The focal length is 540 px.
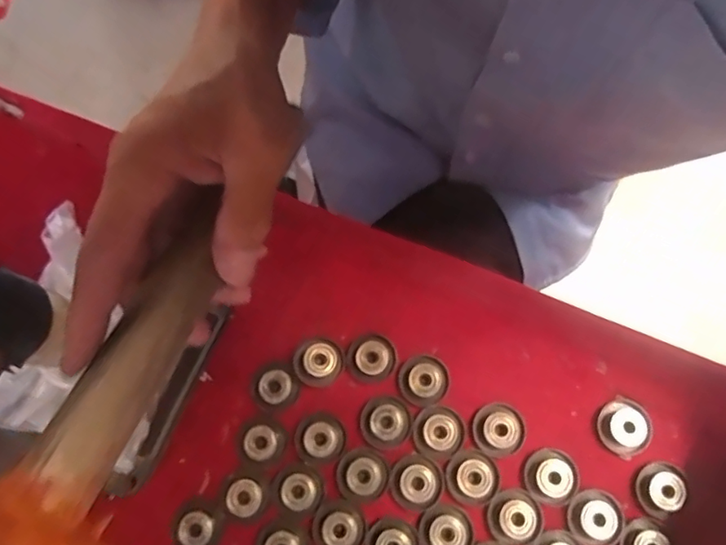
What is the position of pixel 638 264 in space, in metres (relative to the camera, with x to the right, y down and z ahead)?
(0.674, -0.019, 1.320)

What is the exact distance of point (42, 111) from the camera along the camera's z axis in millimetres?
424

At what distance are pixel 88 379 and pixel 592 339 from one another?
30.4 cm

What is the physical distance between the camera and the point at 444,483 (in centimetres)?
34.0

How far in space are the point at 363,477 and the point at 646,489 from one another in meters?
0.18

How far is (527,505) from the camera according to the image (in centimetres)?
33.3

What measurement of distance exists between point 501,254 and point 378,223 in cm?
12.7

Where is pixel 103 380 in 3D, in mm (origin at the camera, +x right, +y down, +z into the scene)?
(-100, 42, 207)

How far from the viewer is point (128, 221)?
0.21 m

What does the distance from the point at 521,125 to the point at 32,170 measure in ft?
1.18

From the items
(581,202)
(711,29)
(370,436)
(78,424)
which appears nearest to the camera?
(78,424)

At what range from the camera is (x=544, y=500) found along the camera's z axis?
1.096 feet

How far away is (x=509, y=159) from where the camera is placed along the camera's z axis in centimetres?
46.8

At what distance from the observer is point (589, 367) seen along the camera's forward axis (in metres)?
0.36

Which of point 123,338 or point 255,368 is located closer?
point 123,338

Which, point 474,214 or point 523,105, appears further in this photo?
point 474,214

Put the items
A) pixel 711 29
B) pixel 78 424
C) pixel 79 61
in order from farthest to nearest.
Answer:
pixel 79 61, pixel 711 29, pixel 78 424

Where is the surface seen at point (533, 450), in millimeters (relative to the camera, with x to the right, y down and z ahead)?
(109, 114, 345)

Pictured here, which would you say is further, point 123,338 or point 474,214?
point 474,214

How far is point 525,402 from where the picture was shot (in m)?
0.35

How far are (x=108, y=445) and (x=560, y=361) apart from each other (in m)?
0.28

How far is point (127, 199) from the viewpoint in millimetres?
214

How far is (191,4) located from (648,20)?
4.635 feet
